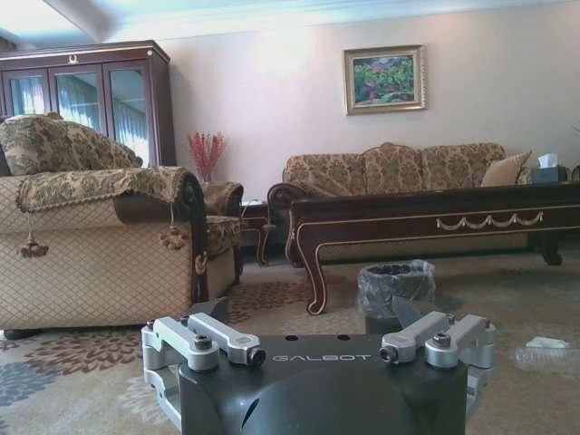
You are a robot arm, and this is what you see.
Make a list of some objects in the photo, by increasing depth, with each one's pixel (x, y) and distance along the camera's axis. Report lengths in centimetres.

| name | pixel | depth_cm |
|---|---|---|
| clear plastic packaging | [560, 361] | 97.5 |
| clear plastic packaging | [413, 280] | 101.9 |
| white crumpled tissue | [536, 342] | 107.8 |
| floral upholstered sofa | [90, 236] | 136.0 |
| dark wooden coffee table | [548, 210] | 148.0 |
| tissue box | [557, 174] | 175.3 |
| white crumpled tissue | [550, 159] | 179.9 |
| wooden side table | [255, 217] | 279.9 |
| beige throw pillow | [506, 171] | 284.1 |
| dark wooden display cabinet | [121, 91] | 323.2 |
| floral upholstered sofa | [387, 168] | 324.6 |
| gold framed painting | [379, 80] | 349.0 |

